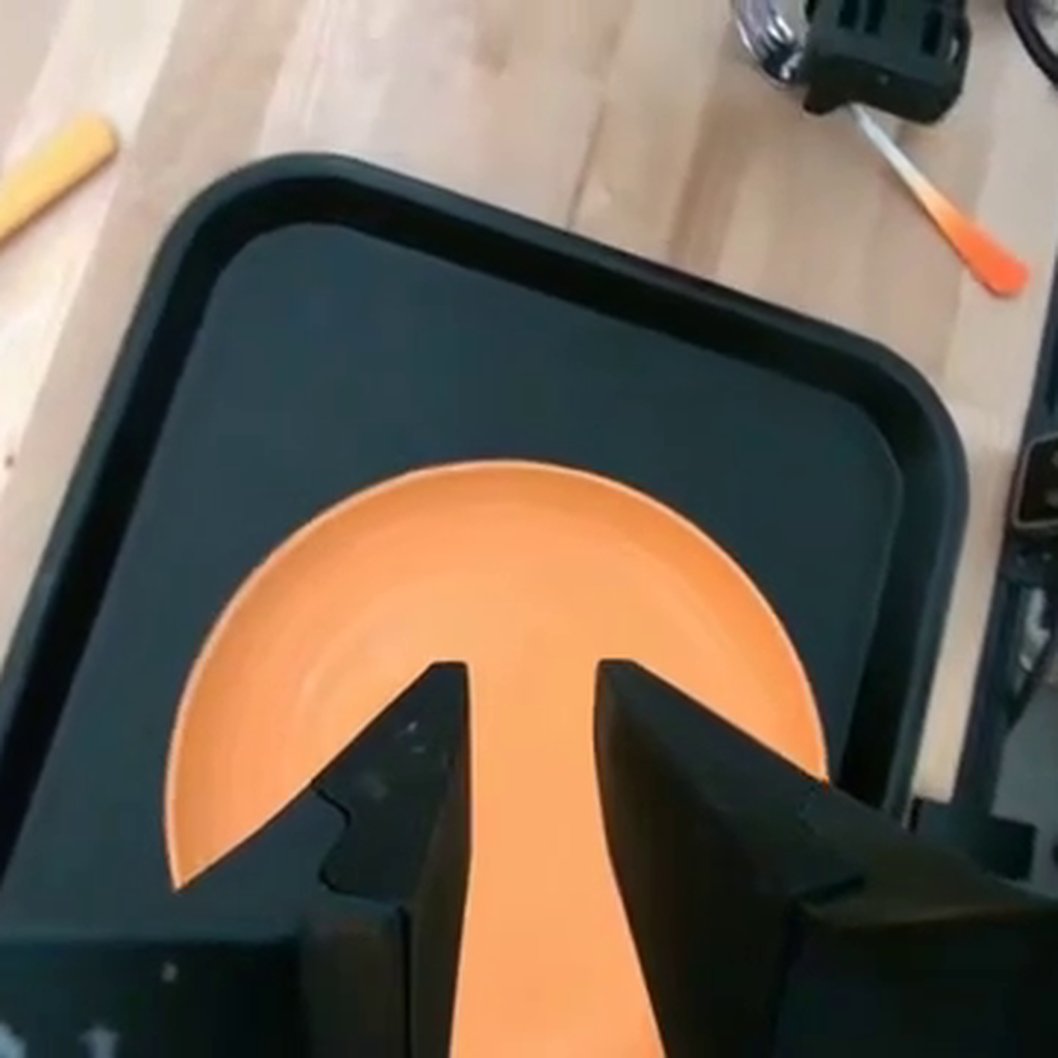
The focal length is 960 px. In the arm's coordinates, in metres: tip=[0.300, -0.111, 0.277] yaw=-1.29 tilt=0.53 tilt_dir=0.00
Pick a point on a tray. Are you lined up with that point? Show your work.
Tray: pixel (383, 333)
Going straight down, the gripper lands at: (376, 691)
Offset right in the picture ≈ 0.000 m
Offset up in the picture ≈ 0.149 m
Picture right, in the arm's axes = (cos(yaw), sin(yaw)) = (cos(-1.29), sin(-1.29)) = (0.277, -0.961)
Picture up, in the arm's axes = (-sin(yaw), cos(yaw)) = (0.961, 0.277)
Move = offset right × picture right + offset up × picture up = 0.000 × (0.277, -0.961) + 0.149 × (0.961, 0.277) = (0.143, 0.041) m
New position = tip + move = (0.300, -0.111) + (0.143, 0.041) = (0.443, -0.070) m
Length of the move = √(0.143² + 0.041²) = 0.149 m
Lined up (within 0.02 m)? 0.149 ≥ 0.02, so no
